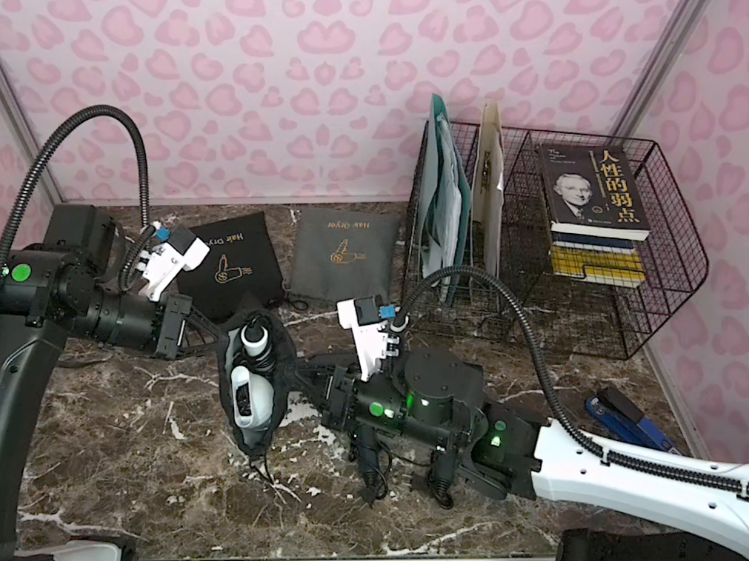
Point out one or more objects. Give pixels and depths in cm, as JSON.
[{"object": "yellow striped book", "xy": [618, 259], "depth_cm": 96.0}, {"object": "black portrait book", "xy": [596, 192], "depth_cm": 93.6}, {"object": "black wire file rack", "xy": [573, 237], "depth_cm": 92.0}, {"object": "grey hair dryer pouch", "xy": [339, 255], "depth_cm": 113.6}]
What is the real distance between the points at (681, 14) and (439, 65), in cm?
39.5
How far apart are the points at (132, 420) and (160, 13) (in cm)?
69.0
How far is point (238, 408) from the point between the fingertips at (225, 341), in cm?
8.7
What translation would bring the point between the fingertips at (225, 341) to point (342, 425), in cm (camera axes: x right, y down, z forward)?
13.1, 8.1, -5.5
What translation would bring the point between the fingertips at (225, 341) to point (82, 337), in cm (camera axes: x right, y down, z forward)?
-12.8, -2.2, -10.1
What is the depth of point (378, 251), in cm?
112.6
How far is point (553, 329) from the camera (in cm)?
102.1
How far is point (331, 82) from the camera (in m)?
1.053
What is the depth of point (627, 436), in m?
0.887
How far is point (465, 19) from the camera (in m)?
0.967
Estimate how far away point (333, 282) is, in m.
1.090
